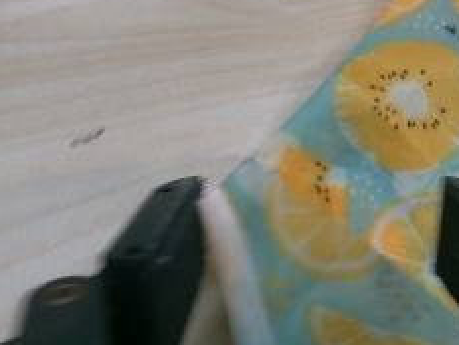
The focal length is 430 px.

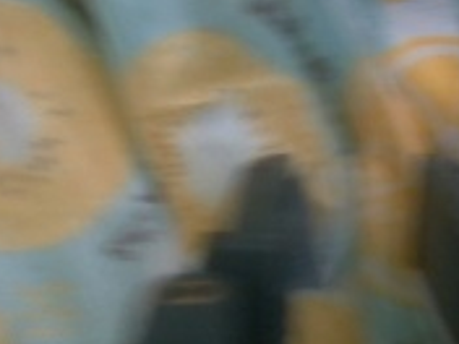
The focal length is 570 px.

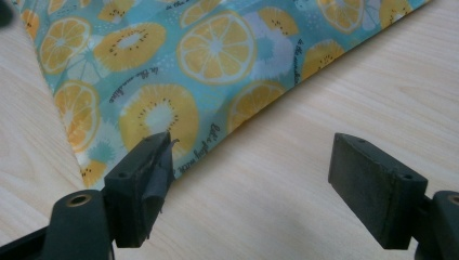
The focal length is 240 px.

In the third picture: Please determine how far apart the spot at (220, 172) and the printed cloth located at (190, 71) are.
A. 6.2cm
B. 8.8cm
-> A
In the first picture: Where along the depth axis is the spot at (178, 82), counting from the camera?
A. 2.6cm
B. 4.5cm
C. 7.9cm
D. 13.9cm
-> D
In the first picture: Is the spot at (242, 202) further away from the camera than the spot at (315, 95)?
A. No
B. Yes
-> A
